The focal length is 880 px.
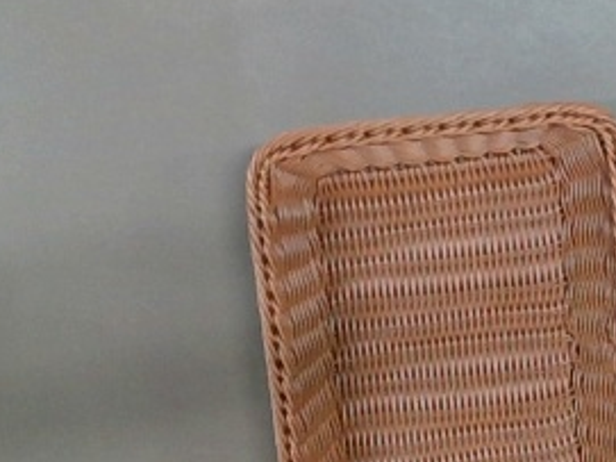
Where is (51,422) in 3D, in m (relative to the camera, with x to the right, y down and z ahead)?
(-0.183, 0.138, 0.673)

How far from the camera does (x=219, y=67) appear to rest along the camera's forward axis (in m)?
0.617

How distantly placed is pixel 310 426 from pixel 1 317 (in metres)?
0.237

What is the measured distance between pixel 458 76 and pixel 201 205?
201 mm

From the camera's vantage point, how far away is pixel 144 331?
2.146 ft

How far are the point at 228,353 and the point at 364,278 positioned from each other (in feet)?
0.370

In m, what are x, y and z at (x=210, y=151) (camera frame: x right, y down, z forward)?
(-0.066, -0.056, 0.627)

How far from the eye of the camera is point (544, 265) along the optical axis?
0.609 meters

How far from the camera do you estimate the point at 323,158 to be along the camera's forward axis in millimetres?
591

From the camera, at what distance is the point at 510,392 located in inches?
24.64

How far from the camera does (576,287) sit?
1.969 ft

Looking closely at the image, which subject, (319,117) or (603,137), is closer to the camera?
(603,137)

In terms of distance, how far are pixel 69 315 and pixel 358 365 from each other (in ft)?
0.685

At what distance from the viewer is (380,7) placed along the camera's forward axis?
597 millimetres

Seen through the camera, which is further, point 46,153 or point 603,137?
point 46,153

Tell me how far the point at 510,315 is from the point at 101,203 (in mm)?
299

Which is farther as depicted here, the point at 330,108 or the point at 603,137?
the point at 330,108

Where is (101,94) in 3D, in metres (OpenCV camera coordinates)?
(-0.141, -0.095, 0.630)

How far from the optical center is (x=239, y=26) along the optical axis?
0.611m

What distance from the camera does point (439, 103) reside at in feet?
1.977

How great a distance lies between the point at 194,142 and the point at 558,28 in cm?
26.4
